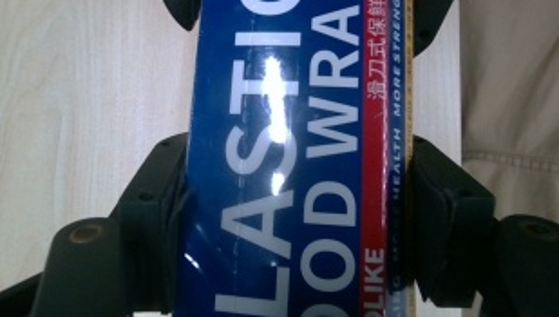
### How far are the spot at pixel [145, 37] and the spot at pixel [254, 78] from each other? Use centimetres. Round it.
17

### At what distance from the camera does the spot at pixel [192, 169] appear? Use centimetres. Round it.
7

### How far back from the lens is the box at [293, 144]? Use centimetres. Round it.
7

